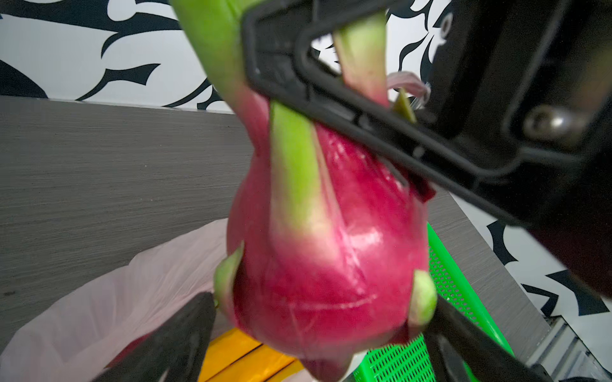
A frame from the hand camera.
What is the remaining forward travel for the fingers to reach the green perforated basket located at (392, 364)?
Around 12.4 cm
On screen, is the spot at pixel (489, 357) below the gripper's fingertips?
Yes
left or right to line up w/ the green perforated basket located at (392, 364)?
Right
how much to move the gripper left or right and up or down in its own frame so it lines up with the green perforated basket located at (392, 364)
12.9 cm to the right, 31.6 cm down
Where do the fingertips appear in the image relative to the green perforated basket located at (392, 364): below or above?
Above
